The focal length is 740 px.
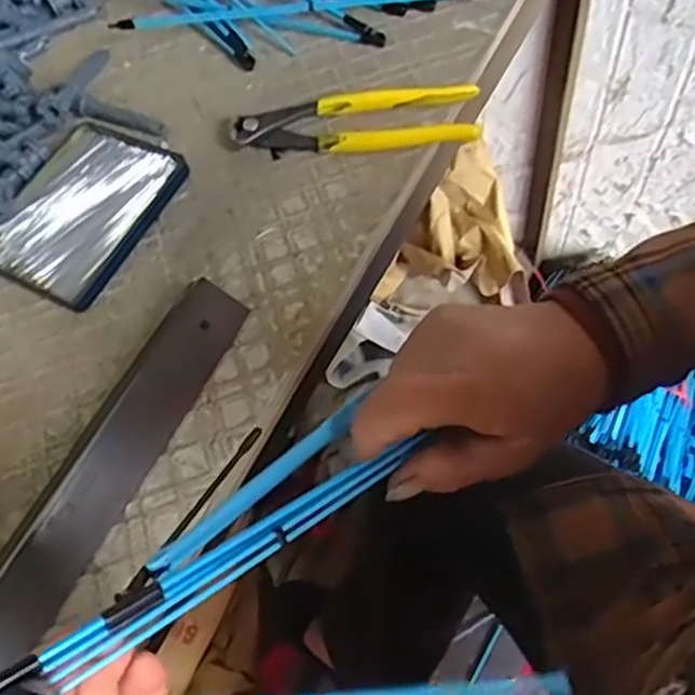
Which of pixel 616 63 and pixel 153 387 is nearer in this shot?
pixel 153 387

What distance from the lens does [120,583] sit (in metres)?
0.379

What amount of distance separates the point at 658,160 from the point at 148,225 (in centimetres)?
68.4

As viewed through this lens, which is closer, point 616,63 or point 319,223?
point 319,223

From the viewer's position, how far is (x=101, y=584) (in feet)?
1.246

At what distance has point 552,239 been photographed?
113.6 cm

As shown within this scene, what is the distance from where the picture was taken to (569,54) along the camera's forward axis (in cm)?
85.8

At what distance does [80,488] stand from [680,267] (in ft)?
1.042

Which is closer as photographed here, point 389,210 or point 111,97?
point 389,210

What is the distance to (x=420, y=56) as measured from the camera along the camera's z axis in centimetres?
52.7

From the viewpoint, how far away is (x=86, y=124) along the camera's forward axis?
52.4 centimetres

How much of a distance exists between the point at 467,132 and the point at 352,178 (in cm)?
8.0

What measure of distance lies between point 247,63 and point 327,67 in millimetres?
60

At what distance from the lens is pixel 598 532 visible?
0.525 m

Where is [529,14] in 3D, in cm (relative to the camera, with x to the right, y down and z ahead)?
(15.0, -27.5, 60.6)

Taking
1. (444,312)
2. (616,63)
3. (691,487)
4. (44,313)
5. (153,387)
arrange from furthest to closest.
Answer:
(691,487) > (616,63) > (44,313) > (153,387) > (444,312)

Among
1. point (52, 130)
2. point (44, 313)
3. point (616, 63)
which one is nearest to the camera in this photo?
point (44, 313)

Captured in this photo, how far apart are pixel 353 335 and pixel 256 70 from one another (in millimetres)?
517

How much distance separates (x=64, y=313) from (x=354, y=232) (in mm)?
190

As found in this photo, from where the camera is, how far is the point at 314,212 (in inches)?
18.72

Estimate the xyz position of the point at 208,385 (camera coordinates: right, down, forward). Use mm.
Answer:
(-80, 22, 426)

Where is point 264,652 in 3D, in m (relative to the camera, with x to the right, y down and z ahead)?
(-0.119, 0.438, 1.056)

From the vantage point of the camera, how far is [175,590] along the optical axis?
0.255 meters
